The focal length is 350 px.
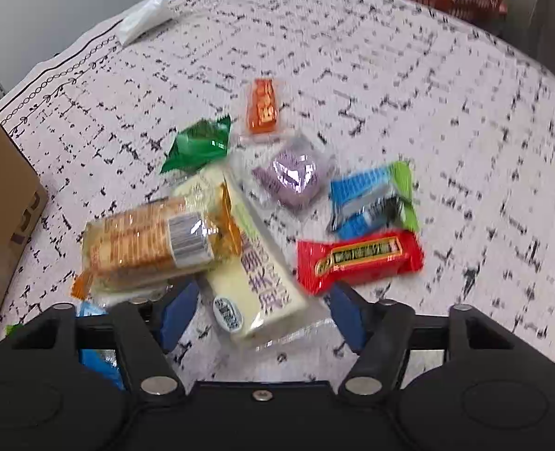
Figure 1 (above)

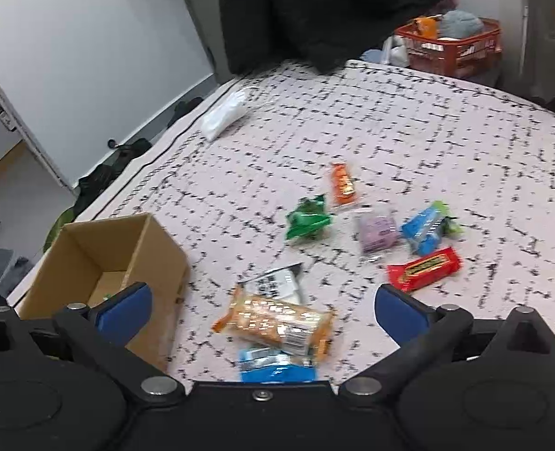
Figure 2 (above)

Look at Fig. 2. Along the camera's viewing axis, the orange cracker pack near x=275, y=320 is 28.4 centimeters out.
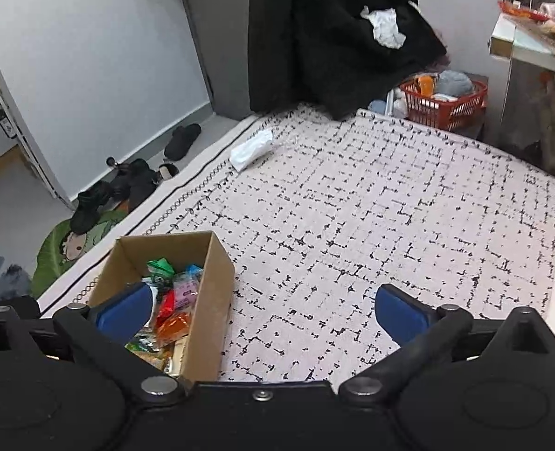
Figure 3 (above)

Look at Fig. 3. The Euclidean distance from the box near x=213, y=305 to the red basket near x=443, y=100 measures 58.2 centimeters.
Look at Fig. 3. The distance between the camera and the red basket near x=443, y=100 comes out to 61.7 centimeters.
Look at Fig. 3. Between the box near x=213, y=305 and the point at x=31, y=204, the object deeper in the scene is the point at x=31, y=204.
